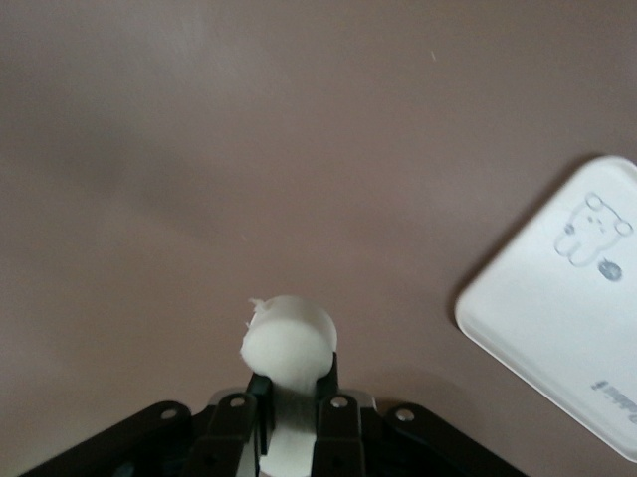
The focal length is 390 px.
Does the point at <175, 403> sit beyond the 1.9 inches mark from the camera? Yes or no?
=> Yes
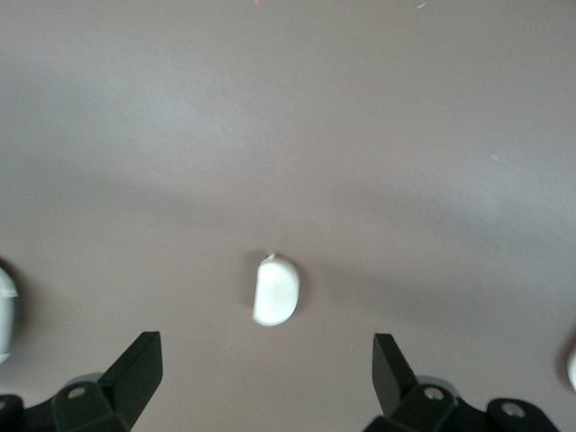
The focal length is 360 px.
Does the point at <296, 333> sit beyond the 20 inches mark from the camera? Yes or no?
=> No
